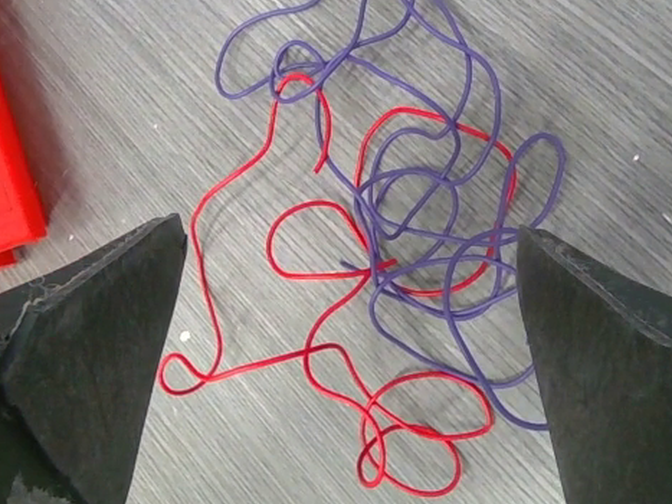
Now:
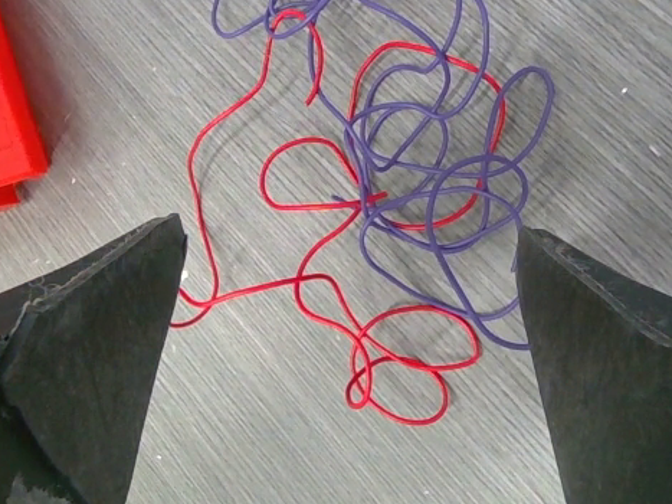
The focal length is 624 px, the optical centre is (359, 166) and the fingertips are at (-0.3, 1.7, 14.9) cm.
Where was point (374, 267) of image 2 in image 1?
[383, 332]
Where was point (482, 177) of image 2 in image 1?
[494, 246]
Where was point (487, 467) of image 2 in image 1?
out of view
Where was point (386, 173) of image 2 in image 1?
[396, 240]
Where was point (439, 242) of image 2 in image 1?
[451, 309]
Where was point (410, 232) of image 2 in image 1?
[421, 298]
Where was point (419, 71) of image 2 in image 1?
[428, 136]
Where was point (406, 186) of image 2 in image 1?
[416, 251]
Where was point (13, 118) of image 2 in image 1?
[11, 180]
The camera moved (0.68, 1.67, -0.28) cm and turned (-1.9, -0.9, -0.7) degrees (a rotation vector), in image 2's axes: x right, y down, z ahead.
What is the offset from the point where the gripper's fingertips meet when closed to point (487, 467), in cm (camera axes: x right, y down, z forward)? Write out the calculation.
Match in image 1: out of view, so can't triangulate
Estimated depth ≈ 23.6 cm
Right of the camera = (x - centre x) × depth / focal length = (487 - 359) × 23.6 / 624 = 4.8 cm
Down from the camera = (y - centre y) × depth / focal length = (467 - 166) × 23.6 / 624 = 11.4 cm
From the fingertips = (right, down, depth) - fingertips = (4.8, 11.4, 23.6) - (-0.3, 1.7, 14.9) = (5.1, 9.7, 8.7) cm
Between the fingers? no
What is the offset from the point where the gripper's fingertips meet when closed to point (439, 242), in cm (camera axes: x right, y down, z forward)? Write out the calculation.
Match in image 1: (451, 309)
Lens distortion: small
Without the rotation = (451, 309) rotated by (1.9, 0.9, 0.7) degrees = (459, 289)
Shift in y = 289 - 242 = 47 px
Pixels from centre = 289 - 166 = 123 px
Depth = (focal length × move down - pixels from centre × move ahead) / shift = (624 × 1.67 - 123 × (-0.28)) / 47 = (1042.08 - (-34.44)) / 47 = 1076.52 / 47 = 22.9 cm
Right of the camera = (x - centre x) × depth / focal length = (439 - 359) × 22.9 / 624 = 2.9 cm
Down from the camera = (y - centre y) × depth / focal length = (242 - 166) × 22.9 / 624 = 2.8 cm
From the fingertips = (right, down, depth) - fingertips = (2.9, 2.8, 22.9) - (-0.3, 1.7, 14.9) = (3.2, 1.1, 8.0) cm
Between the fingers? no
